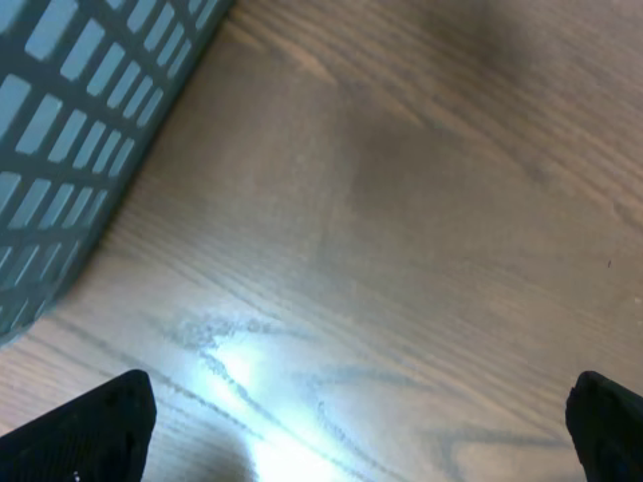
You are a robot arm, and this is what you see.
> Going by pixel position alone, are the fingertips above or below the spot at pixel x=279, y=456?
Above.
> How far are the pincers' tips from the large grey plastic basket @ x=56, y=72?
180 mm.
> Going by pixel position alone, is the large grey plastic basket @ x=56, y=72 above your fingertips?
Yes.
